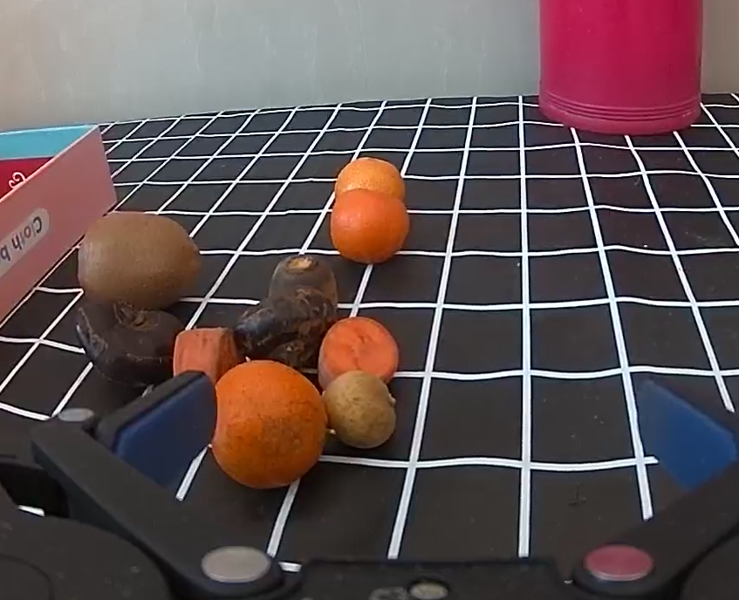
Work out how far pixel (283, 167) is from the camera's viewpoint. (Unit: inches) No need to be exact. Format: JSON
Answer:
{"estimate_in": 17}
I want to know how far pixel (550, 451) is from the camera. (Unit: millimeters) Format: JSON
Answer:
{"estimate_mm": 208}
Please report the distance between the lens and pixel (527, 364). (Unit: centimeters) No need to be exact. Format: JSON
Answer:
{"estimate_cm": 25}
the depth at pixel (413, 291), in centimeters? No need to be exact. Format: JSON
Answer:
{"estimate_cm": 30}
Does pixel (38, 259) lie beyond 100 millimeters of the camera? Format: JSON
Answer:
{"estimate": true}
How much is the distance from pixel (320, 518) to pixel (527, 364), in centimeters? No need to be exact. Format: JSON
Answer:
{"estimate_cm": 10}
